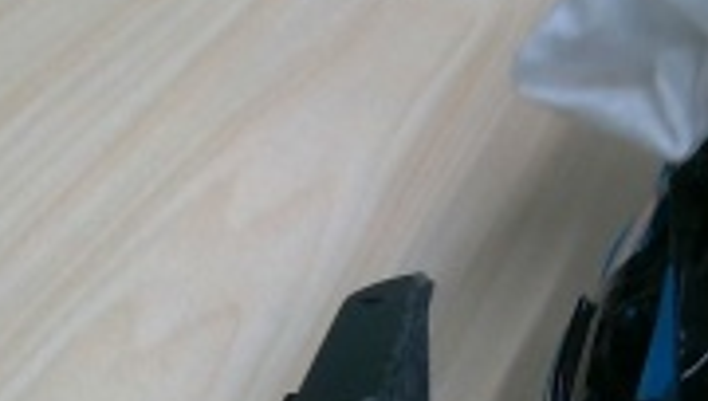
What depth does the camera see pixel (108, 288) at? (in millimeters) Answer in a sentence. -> Seen from the camera, pixel (108, 288) lies at a depth of 202 millimeters.
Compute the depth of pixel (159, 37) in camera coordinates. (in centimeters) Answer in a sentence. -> The range from the camera to pixel (159, 37) is 25.3 centimeters.
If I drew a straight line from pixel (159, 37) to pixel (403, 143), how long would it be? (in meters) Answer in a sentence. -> The real-world distance between pixel (159, 37) and pixel (403, 143) is approximately 0.077 meters.
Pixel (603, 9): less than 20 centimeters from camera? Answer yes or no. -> yes
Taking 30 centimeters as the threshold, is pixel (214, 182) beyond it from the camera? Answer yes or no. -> no
